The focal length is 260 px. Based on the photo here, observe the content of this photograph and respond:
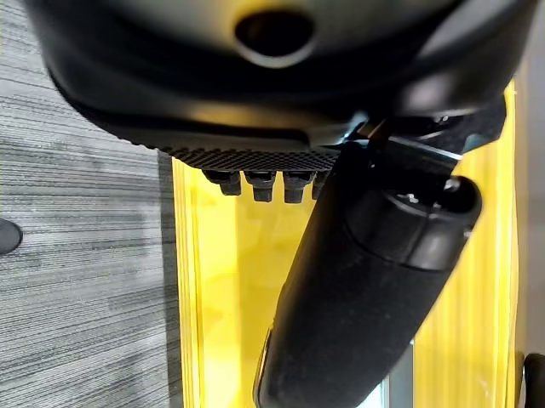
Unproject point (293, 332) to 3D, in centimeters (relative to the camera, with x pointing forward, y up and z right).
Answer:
(8.5, -3.9, 0.3)

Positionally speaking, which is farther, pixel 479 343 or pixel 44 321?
pixel 44 321

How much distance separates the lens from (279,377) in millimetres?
94

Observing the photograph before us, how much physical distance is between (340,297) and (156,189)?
1.933 feet

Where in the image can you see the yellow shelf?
(230, 288)

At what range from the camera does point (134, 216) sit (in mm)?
543

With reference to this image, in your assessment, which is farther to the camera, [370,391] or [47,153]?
[47,153]

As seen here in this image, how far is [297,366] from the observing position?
0.288ft

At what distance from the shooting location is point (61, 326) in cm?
46.2

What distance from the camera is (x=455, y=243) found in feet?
0.206

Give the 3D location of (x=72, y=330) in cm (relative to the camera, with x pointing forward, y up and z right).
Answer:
(47.3, -21.3, -39.2)

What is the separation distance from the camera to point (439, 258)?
64mm

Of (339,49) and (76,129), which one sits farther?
(76,129)

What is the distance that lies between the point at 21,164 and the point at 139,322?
36.3cm

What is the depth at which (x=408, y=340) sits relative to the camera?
0.076 meters

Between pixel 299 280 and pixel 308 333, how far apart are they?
17 mm

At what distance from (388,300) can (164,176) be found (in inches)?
23.95

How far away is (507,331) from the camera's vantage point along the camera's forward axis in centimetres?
16.3
